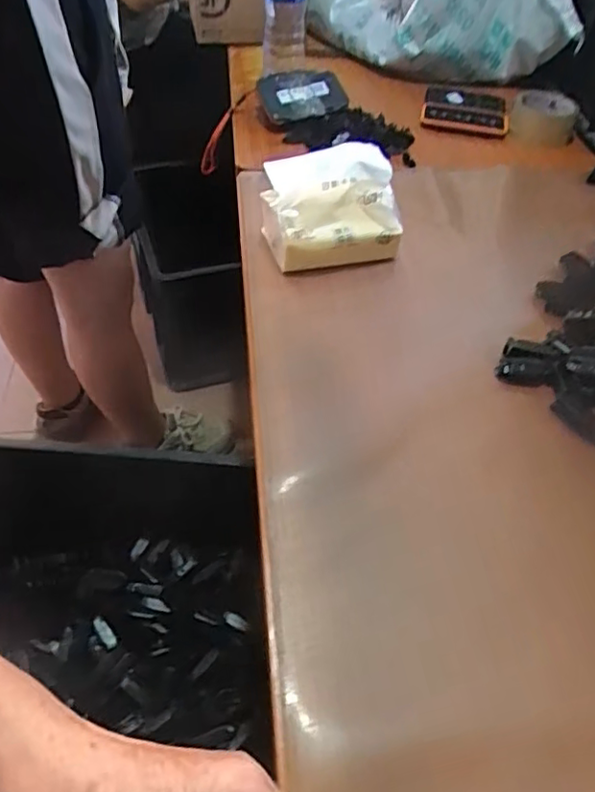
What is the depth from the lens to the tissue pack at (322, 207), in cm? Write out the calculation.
Edges: (261, 207), (397, 208)
Real size across the view ≈ 15.1 cm
Size in the image = √((397 - 261)² + (208 - 207)²) = 136 px
Focal length ≈ 600 px
Depth = focal length × real size / size in the image = 600 × 15.1 / 136 = 66.6 cm
